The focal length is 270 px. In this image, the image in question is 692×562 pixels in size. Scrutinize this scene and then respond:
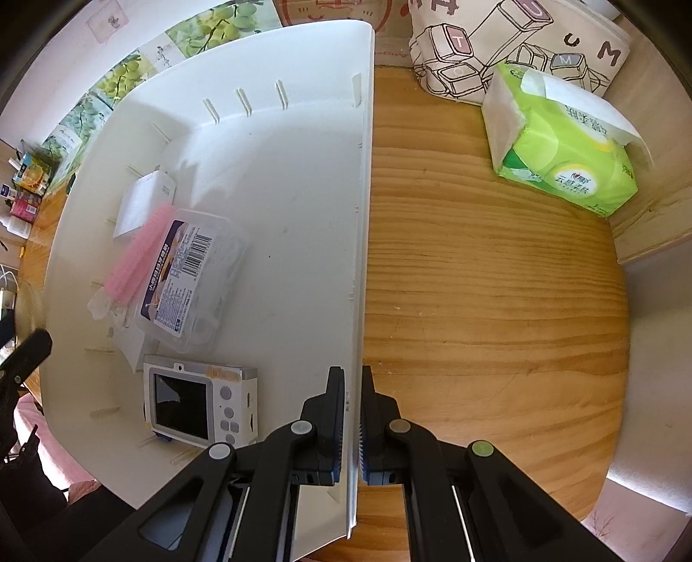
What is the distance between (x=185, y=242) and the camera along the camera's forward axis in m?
0.15

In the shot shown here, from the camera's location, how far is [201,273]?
0.14 meters

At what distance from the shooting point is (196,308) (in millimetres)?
144

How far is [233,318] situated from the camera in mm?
170

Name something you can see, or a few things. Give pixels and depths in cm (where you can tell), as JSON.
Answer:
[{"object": "wooden desk", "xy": [476, 303], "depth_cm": 16.4}, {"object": "printed canvas bag", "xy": [519, 43]}, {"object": "barcode label", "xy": [190, 277], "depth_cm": 14.2}]

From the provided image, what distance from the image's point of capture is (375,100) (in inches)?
7.73

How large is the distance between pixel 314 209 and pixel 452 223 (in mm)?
98

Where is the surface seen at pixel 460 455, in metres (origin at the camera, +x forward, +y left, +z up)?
(0.069, -0.034, -0.047)

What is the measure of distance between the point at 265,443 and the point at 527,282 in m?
0.19

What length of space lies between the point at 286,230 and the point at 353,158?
0.248 ft

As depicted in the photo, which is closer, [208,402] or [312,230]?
[208,402]

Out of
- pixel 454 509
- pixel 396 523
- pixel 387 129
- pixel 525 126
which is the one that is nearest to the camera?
pixel 454 509

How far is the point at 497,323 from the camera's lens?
0.527 feet

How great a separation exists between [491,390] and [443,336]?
0.166 ft

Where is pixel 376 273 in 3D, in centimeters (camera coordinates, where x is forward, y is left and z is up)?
(17.2, -1.7, 2.1)

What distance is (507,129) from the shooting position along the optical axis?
0.14m

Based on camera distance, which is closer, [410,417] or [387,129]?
[410,417]

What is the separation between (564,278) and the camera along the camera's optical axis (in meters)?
0.16
